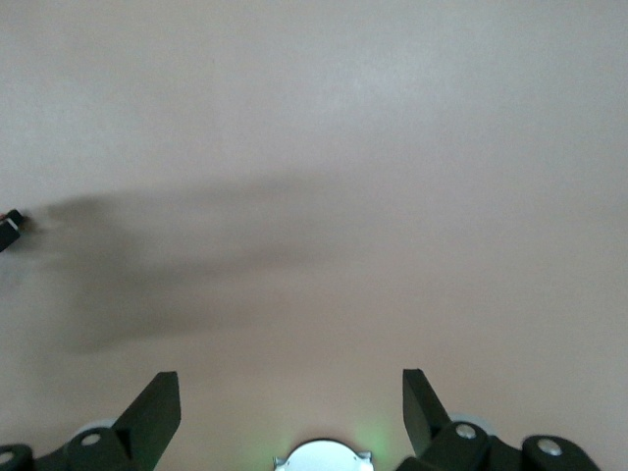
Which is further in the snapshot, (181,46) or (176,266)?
(176,266)

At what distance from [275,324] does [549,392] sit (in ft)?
1.67

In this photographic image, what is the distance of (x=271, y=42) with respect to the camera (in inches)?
20.53

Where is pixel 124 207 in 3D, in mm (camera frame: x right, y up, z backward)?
(-301, 46, -592)

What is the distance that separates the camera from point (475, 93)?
535mm

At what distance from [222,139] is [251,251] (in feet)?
0.58

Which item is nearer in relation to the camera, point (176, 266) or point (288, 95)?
point (288, 95)

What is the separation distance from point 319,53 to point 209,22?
0.511 feet

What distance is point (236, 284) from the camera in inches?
24.67

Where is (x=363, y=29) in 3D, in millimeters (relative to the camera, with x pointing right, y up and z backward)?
(64, 283, -515)

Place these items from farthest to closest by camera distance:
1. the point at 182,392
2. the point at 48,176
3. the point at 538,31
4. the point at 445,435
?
1. the point at 182,392
2. the point at 48,176
3. the point at 538,31
4. the point at 445,435

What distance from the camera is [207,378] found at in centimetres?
67.9

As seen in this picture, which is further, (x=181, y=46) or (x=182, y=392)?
(x=182, y=392)

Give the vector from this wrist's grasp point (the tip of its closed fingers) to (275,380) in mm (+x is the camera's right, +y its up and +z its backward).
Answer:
(-63, -196, -514)

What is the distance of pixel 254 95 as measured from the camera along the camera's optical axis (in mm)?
541

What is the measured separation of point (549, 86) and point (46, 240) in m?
0.80

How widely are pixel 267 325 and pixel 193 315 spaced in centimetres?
12.6

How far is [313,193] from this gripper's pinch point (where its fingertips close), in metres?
0.44

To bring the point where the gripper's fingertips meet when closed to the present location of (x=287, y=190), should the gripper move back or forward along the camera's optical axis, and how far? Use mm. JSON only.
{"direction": "forward", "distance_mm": 417}

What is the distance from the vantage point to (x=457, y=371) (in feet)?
2.19

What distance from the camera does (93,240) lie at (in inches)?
23.97

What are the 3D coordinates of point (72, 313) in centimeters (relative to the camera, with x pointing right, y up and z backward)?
(-42.0, -13.1, -64.7)

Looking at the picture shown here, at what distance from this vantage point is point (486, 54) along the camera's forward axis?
520 millimetres

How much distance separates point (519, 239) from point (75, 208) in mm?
703

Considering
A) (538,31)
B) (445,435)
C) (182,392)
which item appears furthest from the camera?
(182,392)

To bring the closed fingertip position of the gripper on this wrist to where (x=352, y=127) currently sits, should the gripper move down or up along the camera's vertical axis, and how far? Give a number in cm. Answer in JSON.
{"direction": "up", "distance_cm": 22.0}

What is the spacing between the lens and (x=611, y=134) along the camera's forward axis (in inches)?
21.49
